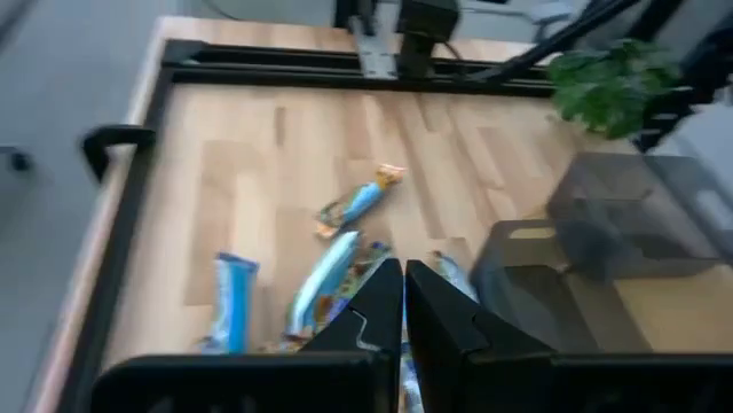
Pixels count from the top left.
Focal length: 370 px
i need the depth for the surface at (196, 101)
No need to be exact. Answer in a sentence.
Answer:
Seen from the camera, the surface at (196, 101) lies at a depth of 51 centimeters.
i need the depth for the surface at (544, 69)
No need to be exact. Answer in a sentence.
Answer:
Seen from the camera, the surface at (544, 69) lies at a depth of 65 centimeters.
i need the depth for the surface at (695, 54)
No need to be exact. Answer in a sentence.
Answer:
Seen from the camera, the surface at (695, 54) lies at a depth of 66 centimeters.
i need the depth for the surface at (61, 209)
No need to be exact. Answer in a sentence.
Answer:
Seen from the camera, the surface at (61, 209) lies at a depth of 129 centimeters.
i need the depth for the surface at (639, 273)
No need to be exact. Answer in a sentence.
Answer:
Seen from the camera, the surface at (639, 273) lies at a depth of 44 centimeters.
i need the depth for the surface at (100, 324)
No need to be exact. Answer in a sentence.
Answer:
Seen from the camera, the surface at (100, 324) lies at a depth of 32 centimeters.
